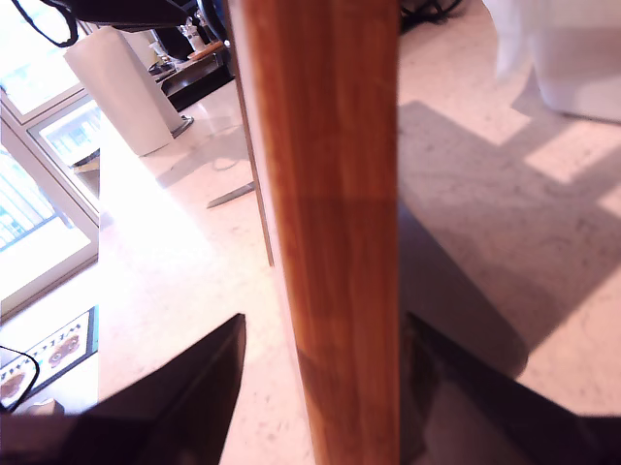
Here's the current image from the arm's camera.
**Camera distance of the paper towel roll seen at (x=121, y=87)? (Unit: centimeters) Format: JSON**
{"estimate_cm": 80.0}

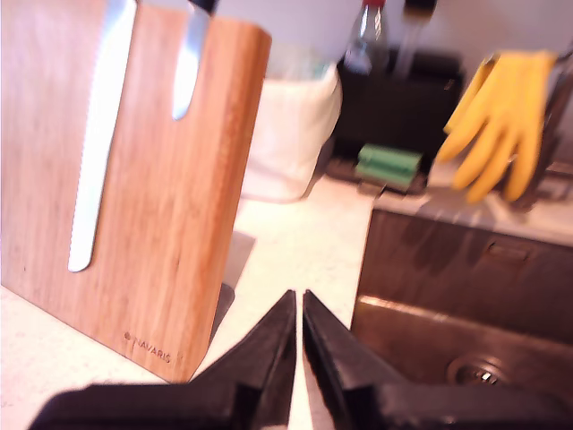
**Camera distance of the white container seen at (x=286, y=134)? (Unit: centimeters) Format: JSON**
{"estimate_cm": 52.2}

